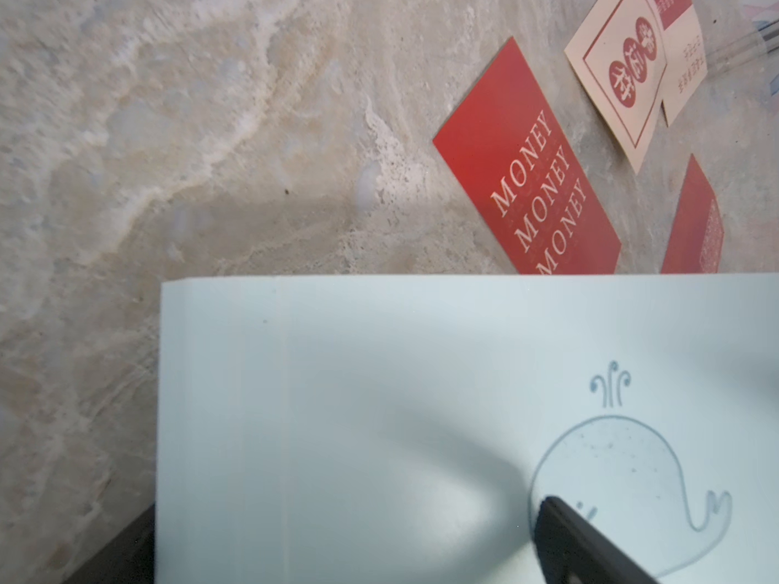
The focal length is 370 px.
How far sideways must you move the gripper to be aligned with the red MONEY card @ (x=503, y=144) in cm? Right by 7.0 cm
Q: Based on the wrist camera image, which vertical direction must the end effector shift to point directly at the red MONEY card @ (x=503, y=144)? Up
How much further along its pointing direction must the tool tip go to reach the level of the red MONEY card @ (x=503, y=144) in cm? 13.3 cm
